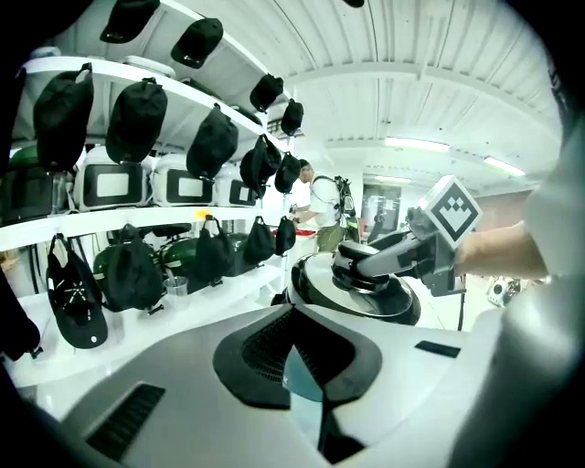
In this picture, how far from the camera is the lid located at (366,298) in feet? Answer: 0.6
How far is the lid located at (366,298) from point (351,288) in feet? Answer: 0.1
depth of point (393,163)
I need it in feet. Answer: 11.2
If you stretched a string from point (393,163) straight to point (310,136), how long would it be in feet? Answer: 9.2
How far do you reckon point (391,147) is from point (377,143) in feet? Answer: 1.1
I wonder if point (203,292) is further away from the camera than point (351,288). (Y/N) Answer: Y
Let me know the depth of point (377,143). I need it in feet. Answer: 8.4
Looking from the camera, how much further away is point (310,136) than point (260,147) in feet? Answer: 7.2
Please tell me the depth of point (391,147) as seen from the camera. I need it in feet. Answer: 7.8
